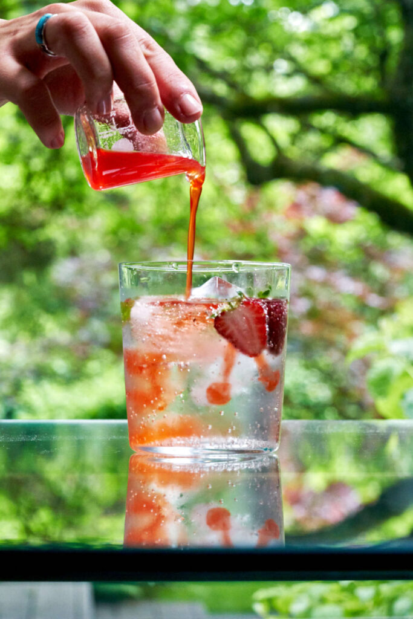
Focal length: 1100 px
> how long the glass rim at (205,266) in real life
Give it in m.
0.086
> what length is the blue band ring at (42,34)
Give it in m.
0.019
> What is the true 3D distance from the strawberry slice at (243,327) to the blue band ring at (42,34)? Give it in m.
0.177
